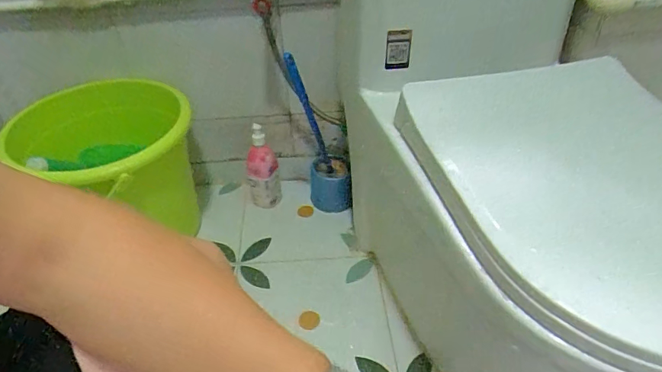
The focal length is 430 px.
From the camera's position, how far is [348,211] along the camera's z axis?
1.027 metres

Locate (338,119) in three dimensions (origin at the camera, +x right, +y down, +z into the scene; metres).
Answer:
(0.016, -0.150, 0.966)

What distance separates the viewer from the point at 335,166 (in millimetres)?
1034

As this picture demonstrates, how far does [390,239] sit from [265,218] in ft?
1.087

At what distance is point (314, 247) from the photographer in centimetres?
98.2

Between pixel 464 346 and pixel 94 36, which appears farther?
pixel 94 36

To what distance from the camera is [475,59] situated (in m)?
0.872

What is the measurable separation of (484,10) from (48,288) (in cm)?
71.2

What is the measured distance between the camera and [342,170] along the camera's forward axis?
1029 mm

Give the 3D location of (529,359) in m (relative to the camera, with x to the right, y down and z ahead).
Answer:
(0.300, 0.262, 0.650)

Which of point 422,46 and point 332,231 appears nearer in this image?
point 422,46

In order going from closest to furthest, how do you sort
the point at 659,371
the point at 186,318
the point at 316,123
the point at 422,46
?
1. the point at 186,318
2. the point at 659,371
3. the point at 422,46
4. the point at 316,123

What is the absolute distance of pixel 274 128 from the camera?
1061 millimetres

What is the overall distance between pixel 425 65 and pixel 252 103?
0.431 meters

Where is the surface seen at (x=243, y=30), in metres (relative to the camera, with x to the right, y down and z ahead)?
(-0.178, -0.316, 0.876)

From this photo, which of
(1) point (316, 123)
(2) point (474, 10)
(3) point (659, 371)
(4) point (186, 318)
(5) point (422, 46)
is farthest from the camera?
(1) point (316, 123)

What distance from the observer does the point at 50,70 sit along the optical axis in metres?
0.910

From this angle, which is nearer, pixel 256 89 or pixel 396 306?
pixel 396 306

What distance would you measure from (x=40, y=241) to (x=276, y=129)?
2.708ft

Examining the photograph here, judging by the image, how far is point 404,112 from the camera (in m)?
0.574

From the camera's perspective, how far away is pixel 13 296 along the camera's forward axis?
0.257m

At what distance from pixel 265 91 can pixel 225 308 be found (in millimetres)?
799

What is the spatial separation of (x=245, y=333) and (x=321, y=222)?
0.755 metres
